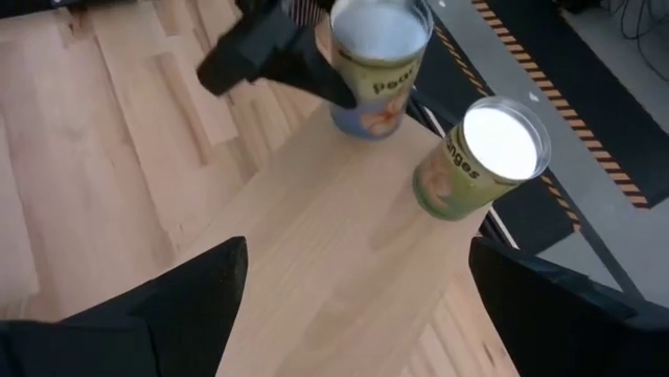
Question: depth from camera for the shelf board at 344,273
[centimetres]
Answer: 28.9 centimetres.

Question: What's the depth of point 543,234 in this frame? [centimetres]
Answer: 150.0 centimetres.

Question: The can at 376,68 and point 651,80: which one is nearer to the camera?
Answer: The can at 376,68.

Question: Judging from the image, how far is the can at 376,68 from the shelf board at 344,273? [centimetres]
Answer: 16.6 centimetres.

